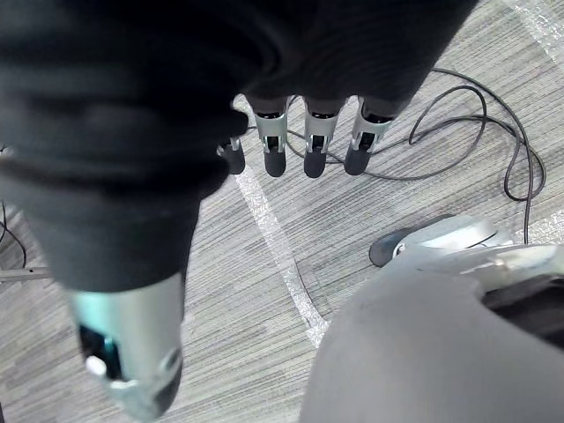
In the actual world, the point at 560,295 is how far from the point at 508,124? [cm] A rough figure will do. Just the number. 54
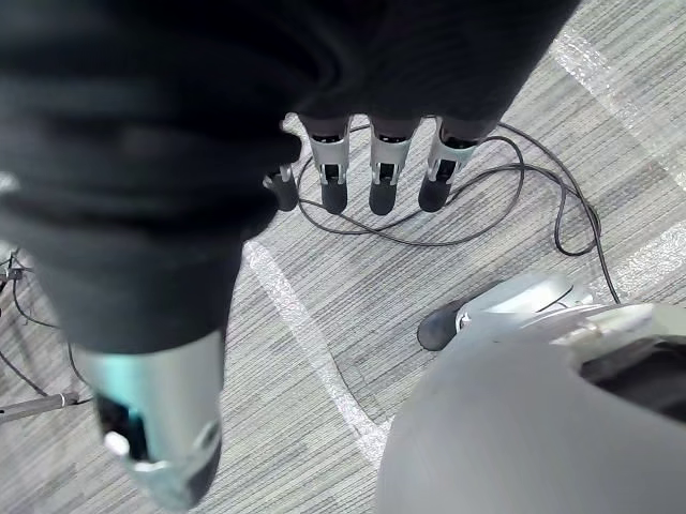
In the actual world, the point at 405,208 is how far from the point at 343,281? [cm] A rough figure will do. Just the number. 18
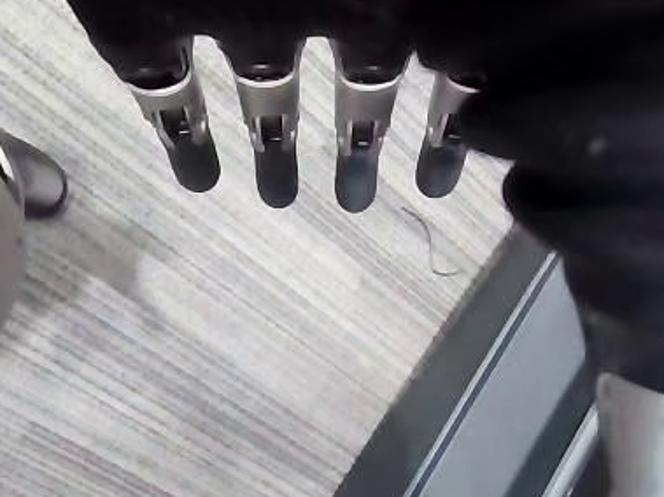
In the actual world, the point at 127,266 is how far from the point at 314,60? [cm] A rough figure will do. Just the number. 31
